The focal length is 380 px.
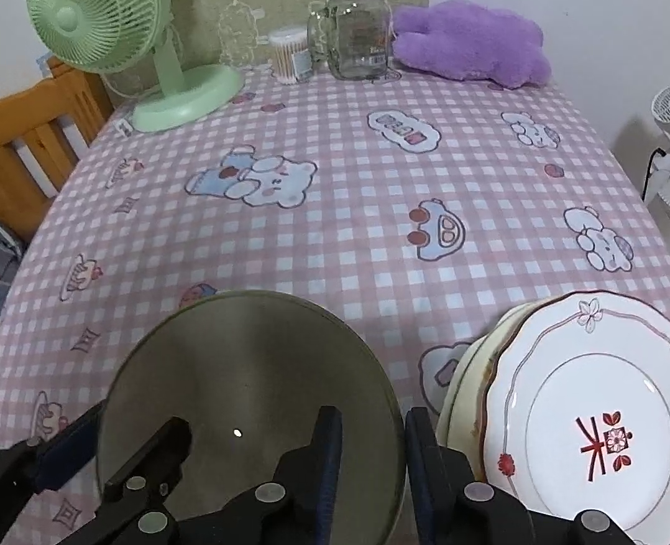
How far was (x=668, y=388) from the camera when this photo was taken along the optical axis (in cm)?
16.9

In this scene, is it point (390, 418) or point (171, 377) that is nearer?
point (390, 418)

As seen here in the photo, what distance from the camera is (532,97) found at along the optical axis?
45.0 centimetres

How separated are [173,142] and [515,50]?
46.5 cm

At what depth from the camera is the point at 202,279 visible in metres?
0.297

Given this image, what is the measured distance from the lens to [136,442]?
13.5cm

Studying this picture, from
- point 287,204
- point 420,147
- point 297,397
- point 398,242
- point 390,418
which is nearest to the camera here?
point 390,418

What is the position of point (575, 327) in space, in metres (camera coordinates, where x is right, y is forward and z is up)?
(0.142, 0.192, -0.029)

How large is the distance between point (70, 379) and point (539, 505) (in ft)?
1.135

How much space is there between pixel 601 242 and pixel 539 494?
242mm

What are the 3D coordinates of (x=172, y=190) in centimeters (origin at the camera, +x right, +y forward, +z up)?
(-17.1, 37.2, 8.9)

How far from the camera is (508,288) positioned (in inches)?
10.51

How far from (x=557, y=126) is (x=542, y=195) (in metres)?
0.157

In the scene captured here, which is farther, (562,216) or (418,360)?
(562,216)

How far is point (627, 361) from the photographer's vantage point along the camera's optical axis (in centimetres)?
19.0

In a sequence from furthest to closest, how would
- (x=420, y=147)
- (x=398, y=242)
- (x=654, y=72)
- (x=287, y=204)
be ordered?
(x=654, y=72)
(x=420, y=147)
(x=287, y=204)
(x=398, y=242)

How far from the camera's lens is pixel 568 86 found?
54.4 centimetres

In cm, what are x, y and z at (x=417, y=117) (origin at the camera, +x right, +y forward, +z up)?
(9.2, 41.5, 18.4)

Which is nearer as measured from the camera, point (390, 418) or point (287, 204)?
point (390, 418)

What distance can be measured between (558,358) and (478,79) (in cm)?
44.7

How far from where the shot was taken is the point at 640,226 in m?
0.298

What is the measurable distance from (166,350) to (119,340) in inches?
6.28

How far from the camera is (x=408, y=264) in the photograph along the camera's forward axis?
11.35 inches
